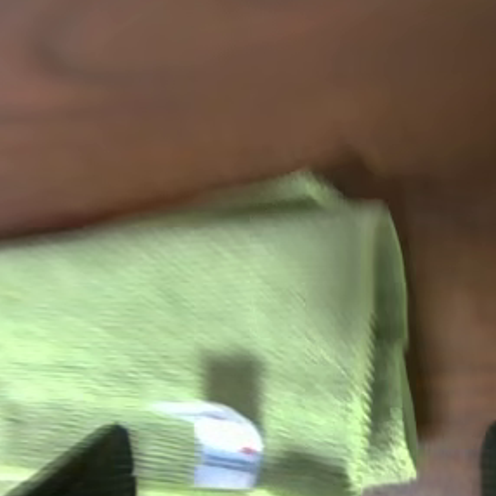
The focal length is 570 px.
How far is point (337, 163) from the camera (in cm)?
20.6
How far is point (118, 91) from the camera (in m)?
0.247
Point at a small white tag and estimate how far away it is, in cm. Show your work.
Position in the image: (226, 434)
Endpoints: (208, 403), (208, 488)
Span in the image = 488 - 403 = 85 px
True span ≈ 2.9 cm
Distance = focal length × true span / span in the image = 570 × 2.9 / 85 = 19.4 cm
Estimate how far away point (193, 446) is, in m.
0.193
